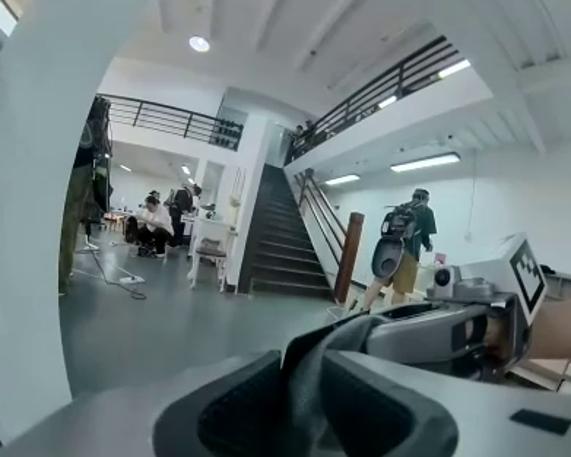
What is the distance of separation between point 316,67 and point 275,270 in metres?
6.00

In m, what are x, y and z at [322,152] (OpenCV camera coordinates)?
(0.703, -1.495, 4.194)

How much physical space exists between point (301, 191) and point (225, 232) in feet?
8.45

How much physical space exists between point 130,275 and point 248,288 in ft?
4.21

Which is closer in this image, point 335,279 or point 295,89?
point 335,279

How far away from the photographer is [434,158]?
2572 mm

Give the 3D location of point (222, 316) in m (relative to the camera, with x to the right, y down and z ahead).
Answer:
(-0.514, 0.703, 1.667)

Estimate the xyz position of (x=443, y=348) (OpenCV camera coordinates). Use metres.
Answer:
(0.106, 0.079, 0.115)

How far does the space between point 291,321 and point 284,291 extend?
2.716 feet

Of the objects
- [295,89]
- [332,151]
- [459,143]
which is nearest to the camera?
[459,143]

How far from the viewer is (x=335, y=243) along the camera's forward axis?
11.318ft

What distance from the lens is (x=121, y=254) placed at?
8.853ft

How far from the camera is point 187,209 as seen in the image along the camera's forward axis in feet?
13.08

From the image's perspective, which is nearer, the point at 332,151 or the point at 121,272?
the point at 121,272

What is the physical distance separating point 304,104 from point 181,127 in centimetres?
358.9

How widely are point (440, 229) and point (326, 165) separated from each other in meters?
2.51

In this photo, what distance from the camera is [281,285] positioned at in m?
2.67

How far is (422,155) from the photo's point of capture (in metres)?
3.10

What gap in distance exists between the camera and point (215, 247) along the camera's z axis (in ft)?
8.34

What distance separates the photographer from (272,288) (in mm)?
2612

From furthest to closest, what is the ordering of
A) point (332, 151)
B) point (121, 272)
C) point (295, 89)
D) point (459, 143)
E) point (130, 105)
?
1. point (295, 89)
2. point (130, 105)
3. point (332, 151)
4. point (459, 143)
5. point (121, 272)

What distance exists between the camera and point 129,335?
1045 mm
